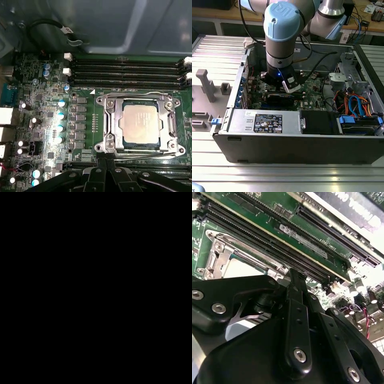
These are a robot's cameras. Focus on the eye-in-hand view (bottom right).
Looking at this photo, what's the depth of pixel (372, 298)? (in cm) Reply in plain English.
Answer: Along the camera's viewing axis, pixel (372, 298) is 17.7cm out.
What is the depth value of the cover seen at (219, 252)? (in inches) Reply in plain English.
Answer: The depth of the cover seen at (219, 252) is 6.3in.
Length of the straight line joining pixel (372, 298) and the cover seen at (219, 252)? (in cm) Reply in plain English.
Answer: Measured in 3D, the distance from pixel (372, 298) to the cover seen at (219, 252) is 17.1cm.
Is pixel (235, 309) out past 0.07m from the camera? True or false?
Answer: true
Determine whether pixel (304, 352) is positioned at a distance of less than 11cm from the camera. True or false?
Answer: true
